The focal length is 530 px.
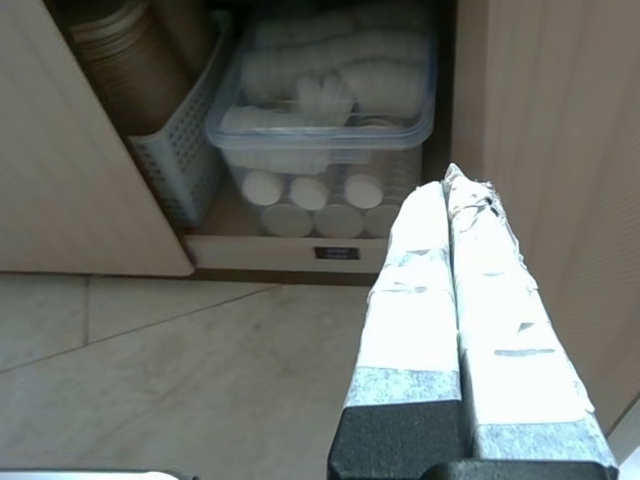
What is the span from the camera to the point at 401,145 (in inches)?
26.17

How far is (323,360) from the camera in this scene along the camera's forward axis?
0.824m

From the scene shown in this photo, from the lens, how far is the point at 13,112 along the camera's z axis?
2.212 ft

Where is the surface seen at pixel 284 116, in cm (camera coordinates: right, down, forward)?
(-4.5, -16.9, 73.7)

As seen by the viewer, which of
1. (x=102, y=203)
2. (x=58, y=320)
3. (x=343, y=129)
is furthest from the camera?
(x=58, y=320)

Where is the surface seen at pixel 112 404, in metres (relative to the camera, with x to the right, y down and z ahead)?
(-0.300, 0.242, 0.840)

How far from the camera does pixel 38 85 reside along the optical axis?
2.083 ft

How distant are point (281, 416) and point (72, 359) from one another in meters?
0.358

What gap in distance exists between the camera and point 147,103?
808 mm

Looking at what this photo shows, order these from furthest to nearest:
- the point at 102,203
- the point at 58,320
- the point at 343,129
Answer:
the point at 58,320
the point at 102,203
the point at 343,129

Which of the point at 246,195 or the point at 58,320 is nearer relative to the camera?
the point at 246,195

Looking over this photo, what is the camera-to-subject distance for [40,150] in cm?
71.9

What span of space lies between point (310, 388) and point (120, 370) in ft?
0.983

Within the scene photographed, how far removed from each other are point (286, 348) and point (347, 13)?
0.563 metres

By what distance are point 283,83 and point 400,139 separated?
0.823 ft

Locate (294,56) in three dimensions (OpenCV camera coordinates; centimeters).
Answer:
(-3.7, -28.7, 83.6)

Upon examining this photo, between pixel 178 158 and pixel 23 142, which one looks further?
pixel 178 158

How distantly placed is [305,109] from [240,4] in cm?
35.7

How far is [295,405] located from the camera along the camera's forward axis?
0.787 meters

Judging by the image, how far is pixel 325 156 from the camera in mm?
703

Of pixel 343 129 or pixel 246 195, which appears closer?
pixel 343 129

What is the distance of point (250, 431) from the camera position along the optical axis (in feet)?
2.543

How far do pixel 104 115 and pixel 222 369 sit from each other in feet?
1.333
